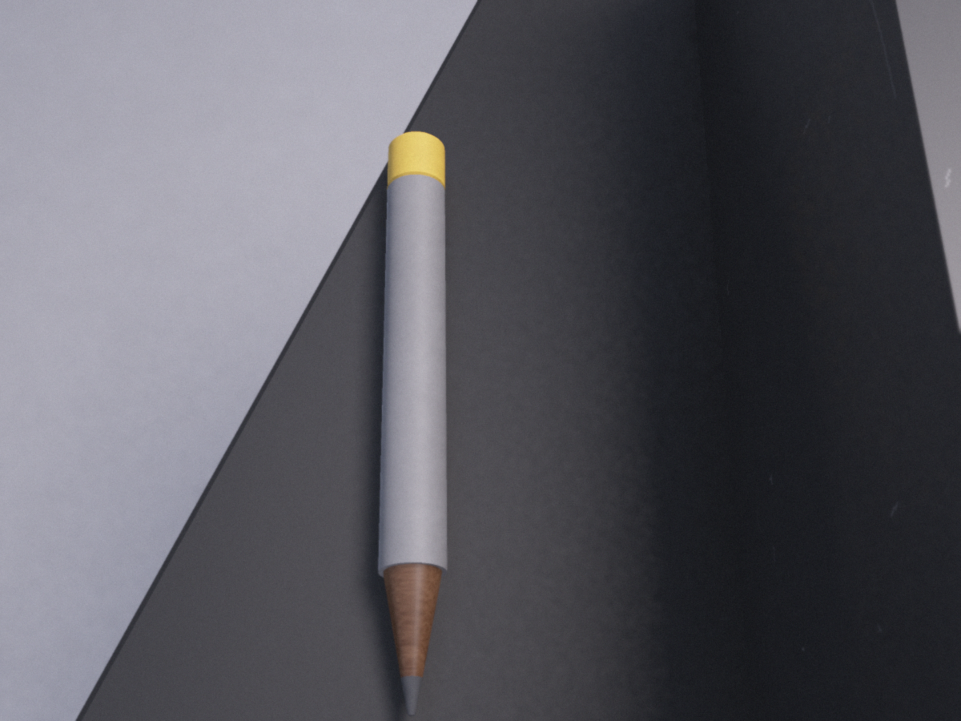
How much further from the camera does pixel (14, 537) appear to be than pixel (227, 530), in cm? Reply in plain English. 74.2 cm farther.
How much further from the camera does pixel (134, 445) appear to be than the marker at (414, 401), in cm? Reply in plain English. 78.7 cm farther.
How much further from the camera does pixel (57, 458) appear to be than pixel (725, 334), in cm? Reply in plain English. 75.7 cm farther.
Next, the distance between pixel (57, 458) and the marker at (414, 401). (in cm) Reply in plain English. I get 87.3 cm.
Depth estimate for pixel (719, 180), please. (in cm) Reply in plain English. Looks like 28.4 cm.
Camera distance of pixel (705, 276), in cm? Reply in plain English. Roughly 28.3 cm.
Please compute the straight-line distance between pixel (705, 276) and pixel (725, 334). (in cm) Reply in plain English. It's about 2.0 cm.
